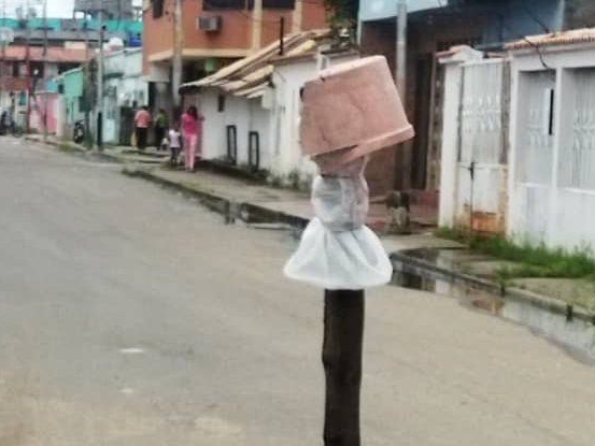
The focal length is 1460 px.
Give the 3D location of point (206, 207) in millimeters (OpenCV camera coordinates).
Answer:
(-1754, -289, 27920)

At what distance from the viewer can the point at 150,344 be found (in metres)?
11.1

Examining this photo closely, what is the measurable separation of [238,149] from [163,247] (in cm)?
2340

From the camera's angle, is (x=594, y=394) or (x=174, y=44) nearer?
(x=594, y=394)

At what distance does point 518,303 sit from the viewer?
15.2m

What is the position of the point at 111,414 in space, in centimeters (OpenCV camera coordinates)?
(-109, 113, 855)

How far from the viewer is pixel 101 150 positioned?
58.6 metres

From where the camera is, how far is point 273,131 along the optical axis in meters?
36.5

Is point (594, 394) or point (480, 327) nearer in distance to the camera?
point (594, 394)

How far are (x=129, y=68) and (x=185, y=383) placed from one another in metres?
58.7

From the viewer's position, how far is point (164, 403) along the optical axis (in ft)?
29.1

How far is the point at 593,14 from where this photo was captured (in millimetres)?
21487

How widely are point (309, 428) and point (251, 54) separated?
142ft

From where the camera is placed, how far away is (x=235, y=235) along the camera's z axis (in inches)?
856

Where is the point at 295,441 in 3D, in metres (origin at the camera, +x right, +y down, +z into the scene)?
(-0.01, 1.20, 8.00)

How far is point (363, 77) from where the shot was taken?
481 cm

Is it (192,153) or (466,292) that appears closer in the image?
(466,292)

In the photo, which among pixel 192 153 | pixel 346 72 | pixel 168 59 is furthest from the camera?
pixel 168 59

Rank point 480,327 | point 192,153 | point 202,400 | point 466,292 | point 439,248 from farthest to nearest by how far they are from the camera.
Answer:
point 192,153 → point 439,248 → point 466,292 → point 480,327 → point 202,400

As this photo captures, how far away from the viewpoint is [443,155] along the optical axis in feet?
72.2

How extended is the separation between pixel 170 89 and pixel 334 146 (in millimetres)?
53695

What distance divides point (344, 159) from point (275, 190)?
28.8 m

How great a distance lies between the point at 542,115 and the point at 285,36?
100 feet
